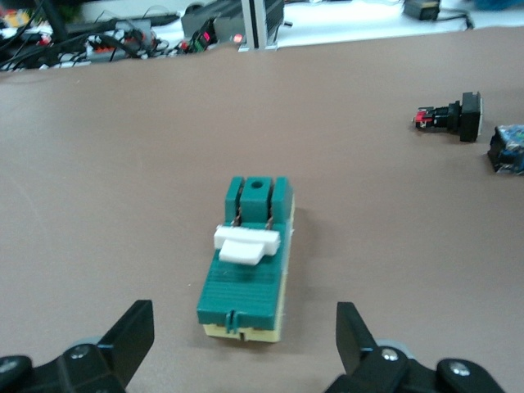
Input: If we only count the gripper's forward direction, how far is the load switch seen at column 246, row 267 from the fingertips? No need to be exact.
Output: 1 inch
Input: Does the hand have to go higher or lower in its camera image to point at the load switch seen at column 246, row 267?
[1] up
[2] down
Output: 1
